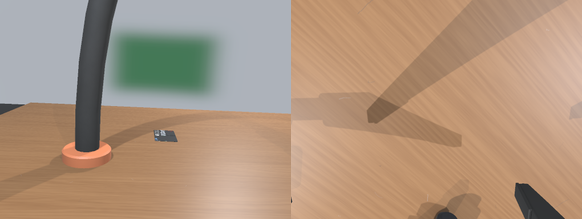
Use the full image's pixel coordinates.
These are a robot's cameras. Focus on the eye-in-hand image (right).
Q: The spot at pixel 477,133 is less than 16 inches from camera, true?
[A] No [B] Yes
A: [B]
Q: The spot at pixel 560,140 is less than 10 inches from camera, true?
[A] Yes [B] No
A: [A]
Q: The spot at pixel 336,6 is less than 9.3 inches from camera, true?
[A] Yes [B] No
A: [A]
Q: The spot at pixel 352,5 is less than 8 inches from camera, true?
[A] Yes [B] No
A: [A]
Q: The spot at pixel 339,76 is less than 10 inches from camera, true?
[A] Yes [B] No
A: [A]
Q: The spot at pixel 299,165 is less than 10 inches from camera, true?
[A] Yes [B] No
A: [A]
